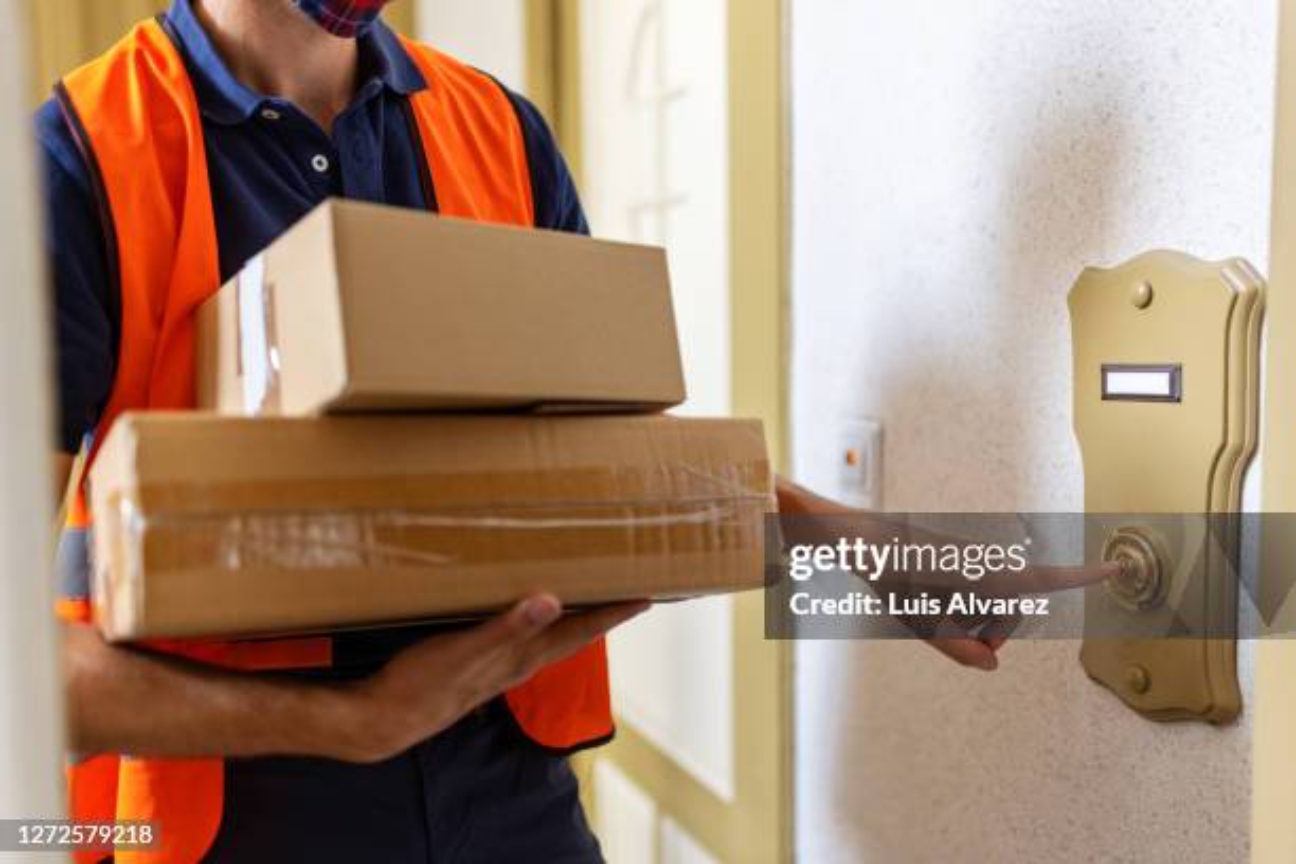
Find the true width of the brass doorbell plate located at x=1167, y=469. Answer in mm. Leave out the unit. 92
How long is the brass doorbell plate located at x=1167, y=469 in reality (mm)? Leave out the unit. 274
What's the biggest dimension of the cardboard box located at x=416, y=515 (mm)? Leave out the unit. 333
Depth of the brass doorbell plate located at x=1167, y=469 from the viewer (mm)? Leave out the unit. 916
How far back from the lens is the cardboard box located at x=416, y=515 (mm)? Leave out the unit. 769
